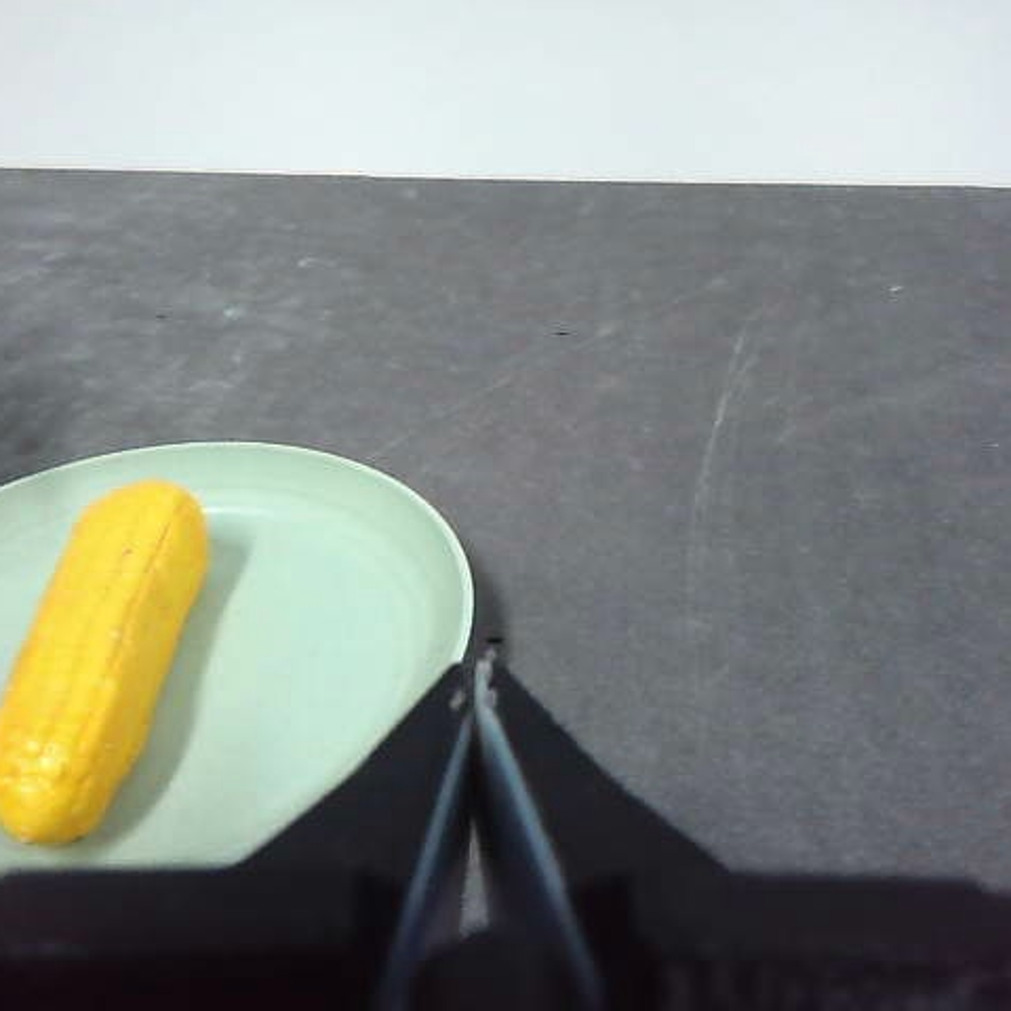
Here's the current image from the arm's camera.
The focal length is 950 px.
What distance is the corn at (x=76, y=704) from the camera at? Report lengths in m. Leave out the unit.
0.243
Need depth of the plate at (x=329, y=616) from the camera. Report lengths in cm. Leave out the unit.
31.8
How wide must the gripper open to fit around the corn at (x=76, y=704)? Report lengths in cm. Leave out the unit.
3.8
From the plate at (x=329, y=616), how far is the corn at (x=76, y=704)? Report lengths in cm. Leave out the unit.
9.3
